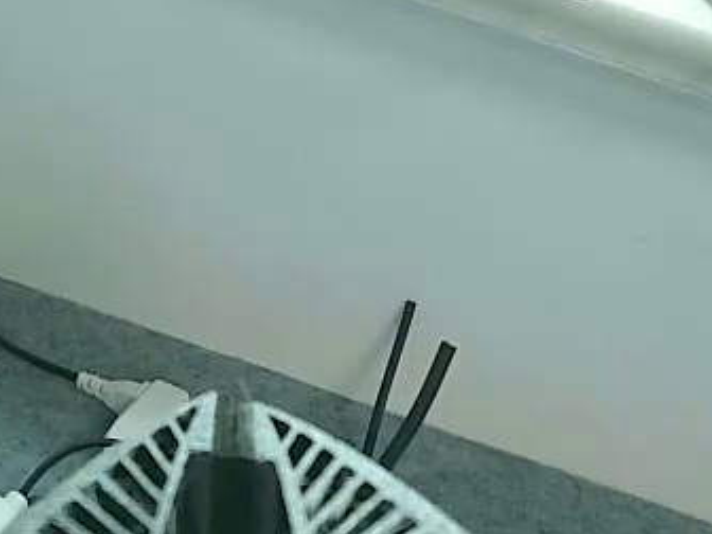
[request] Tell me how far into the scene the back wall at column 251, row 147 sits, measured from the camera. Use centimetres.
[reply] approx. 46.4 centimetres
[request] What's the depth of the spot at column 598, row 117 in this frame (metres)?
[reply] approx. 0.421 metres
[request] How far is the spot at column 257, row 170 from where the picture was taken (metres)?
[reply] approx. 0.471 metres
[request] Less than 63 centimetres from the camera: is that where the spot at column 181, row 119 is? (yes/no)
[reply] yes
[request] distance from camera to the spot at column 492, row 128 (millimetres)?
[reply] approx. 434 millimetres
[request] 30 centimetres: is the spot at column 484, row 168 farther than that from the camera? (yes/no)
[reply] yes
